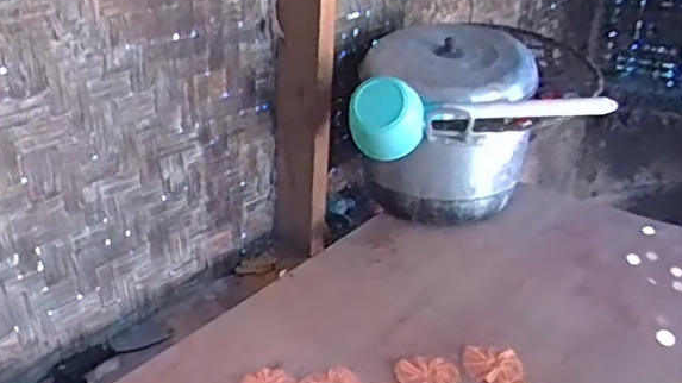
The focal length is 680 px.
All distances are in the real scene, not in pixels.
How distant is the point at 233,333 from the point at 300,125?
418 millimetres

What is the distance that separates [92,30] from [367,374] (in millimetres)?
590

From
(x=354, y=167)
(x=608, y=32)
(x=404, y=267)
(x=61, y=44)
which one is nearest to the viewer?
(x=61, y=44)

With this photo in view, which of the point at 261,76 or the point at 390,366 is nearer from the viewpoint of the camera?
the point at 390,366

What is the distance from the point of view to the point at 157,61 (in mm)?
1006

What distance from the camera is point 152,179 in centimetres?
106.9

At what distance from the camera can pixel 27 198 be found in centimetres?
90.0

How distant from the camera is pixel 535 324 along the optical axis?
100.8cm

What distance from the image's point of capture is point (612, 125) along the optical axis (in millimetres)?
2170

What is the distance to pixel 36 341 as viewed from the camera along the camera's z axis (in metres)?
0.967

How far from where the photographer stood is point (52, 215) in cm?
94.0

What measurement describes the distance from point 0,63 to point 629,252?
3.269 ft

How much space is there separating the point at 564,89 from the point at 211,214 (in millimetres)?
647

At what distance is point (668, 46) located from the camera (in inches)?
83.74

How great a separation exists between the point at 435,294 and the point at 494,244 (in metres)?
0.196

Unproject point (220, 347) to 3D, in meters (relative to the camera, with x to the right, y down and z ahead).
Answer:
(-0.169, 0.220, 0.938)

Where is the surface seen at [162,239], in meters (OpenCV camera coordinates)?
(-0.299, 0.081, 1.120)

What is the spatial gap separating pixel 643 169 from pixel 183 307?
5.518 ft

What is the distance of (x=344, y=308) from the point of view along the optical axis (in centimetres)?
102.9

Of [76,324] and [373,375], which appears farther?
[76,324]

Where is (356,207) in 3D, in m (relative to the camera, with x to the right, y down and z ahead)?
(0.031, 0.035, 1.466)

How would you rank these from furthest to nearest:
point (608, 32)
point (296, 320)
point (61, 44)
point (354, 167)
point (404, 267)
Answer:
point (608, 32) > point (354, 167) > point (404, 267) > point (296, 320) > point (61, 44)

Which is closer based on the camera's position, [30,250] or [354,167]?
[30,250]
